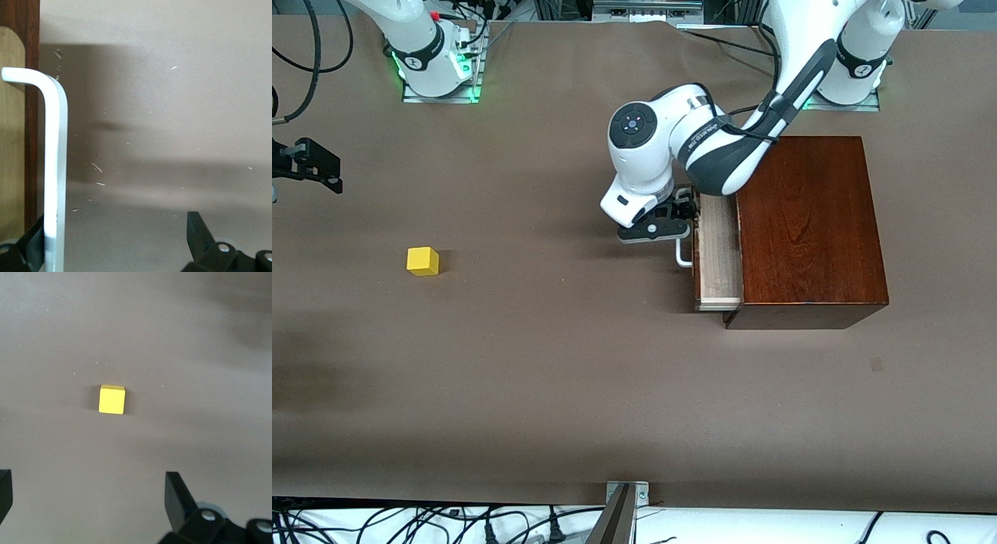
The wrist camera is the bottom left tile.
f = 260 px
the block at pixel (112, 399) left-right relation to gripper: right
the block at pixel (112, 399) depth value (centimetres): 52.7
